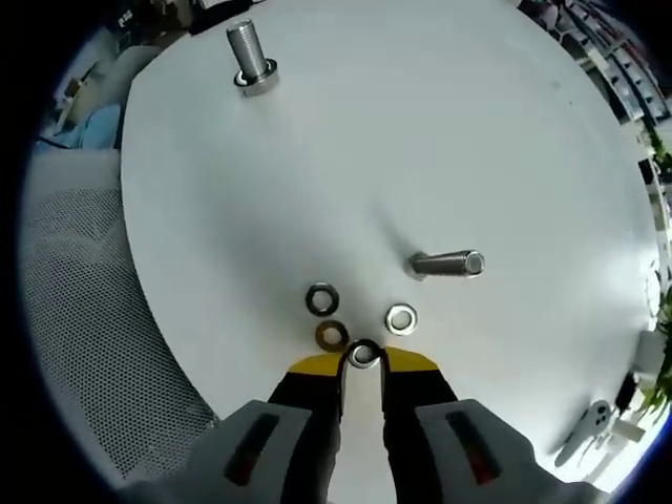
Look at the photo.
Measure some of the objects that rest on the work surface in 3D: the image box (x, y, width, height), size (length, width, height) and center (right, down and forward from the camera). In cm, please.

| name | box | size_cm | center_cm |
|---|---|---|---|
| silver metal bolt | [407, 250, 77, 30] | [1.5, 1.0, 5.8] | [4.5, 0.6, 9.2] |

